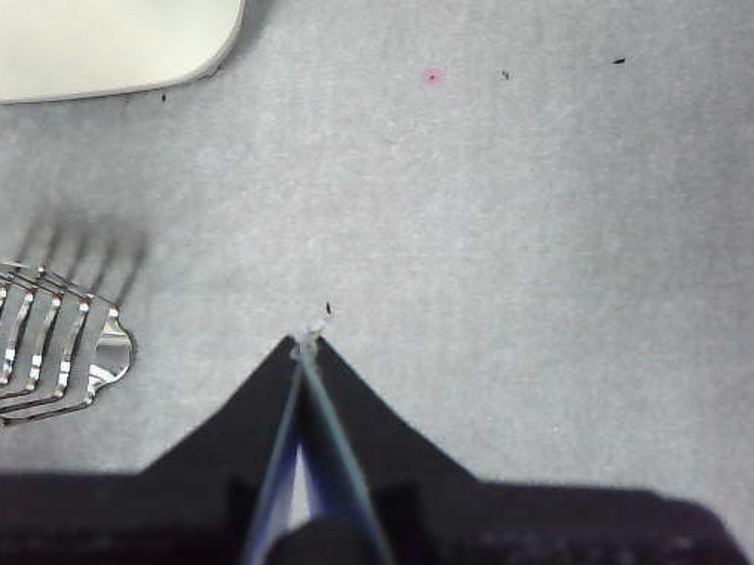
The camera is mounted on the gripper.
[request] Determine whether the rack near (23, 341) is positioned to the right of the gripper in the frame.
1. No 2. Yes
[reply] 1
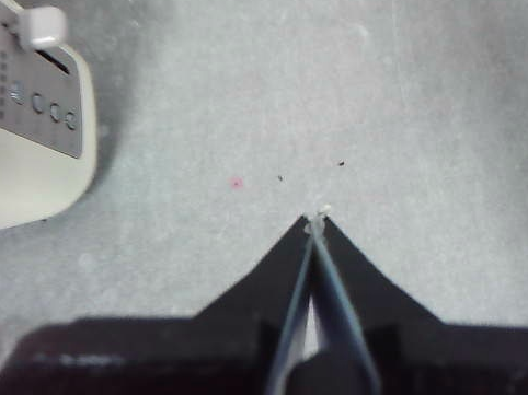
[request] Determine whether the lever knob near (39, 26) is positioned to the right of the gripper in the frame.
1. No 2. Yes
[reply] 1
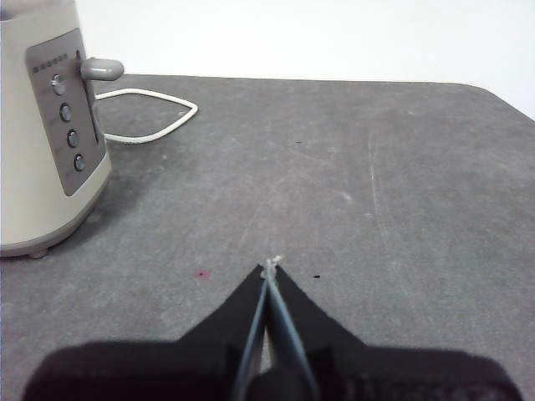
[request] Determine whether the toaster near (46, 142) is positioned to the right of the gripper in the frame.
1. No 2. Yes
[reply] 1
